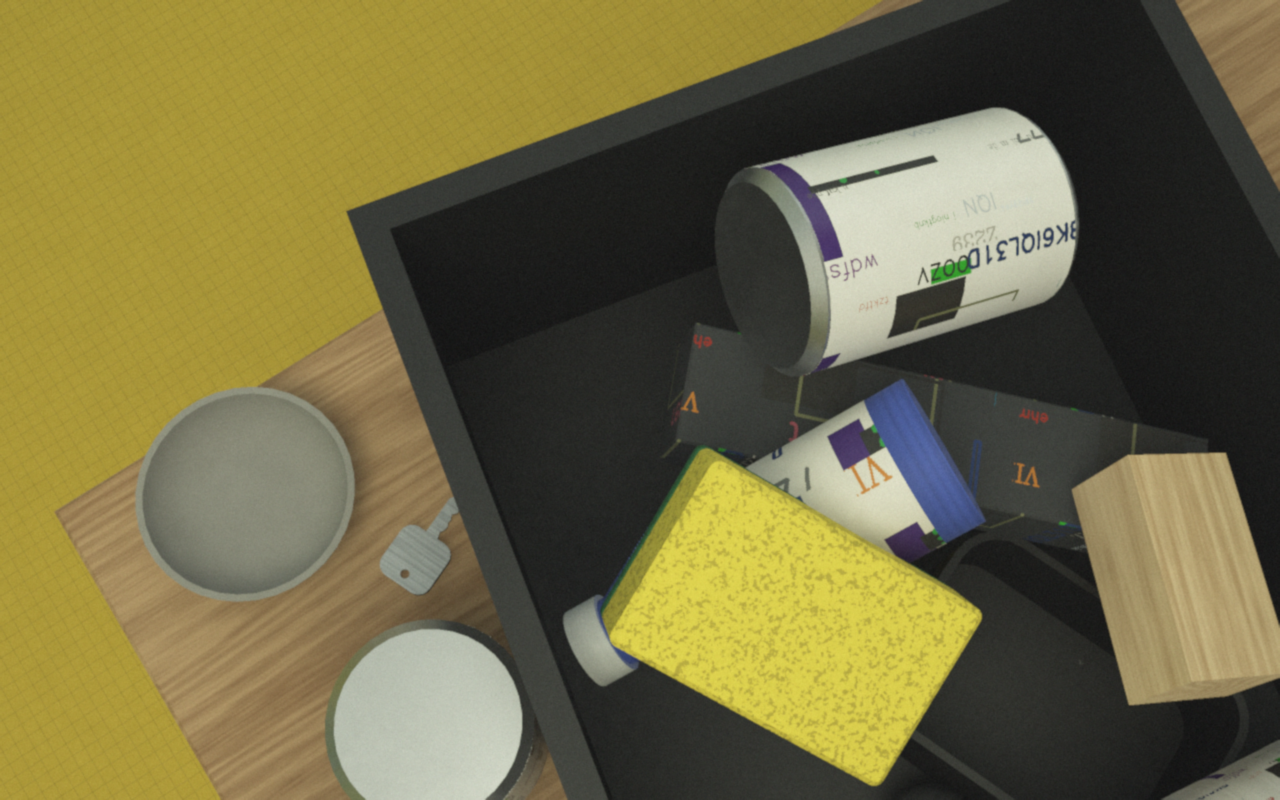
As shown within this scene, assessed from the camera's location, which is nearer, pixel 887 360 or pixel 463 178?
pixel 463 178

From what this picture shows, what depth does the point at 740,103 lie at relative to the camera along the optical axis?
53.5 cm

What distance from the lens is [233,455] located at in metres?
0.668

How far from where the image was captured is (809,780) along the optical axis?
63.4 cm

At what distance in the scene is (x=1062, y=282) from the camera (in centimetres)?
54.4

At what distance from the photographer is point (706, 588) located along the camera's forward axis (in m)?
0.476

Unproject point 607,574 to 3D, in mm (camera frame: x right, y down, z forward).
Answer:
(-14, 75, 656)

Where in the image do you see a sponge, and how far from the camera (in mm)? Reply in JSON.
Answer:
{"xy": [787, 617], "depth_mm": 481}

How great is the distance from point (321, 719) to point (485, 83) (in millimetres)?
922

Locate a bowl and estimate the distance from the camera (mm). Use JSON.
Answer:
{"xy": [245, 494], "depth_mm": 664}

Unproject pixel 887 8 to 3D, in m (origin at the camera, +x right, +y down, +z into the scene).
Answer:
(0.119, -0.188, 0.731)

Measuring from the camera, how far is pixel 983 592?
2.139 ft

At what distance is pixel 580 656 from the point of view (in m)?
0.536

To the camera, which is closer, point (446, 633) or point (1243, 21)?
point (446, 633)

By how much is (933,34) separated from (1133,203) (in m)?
0.122

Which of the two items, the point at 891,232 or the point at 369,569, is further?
the point at 369,569

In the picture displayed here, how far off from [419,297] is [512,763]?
0.592 feet

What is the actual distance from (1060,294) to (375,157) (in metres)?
0.882

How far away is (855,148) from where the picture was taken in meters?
0.523
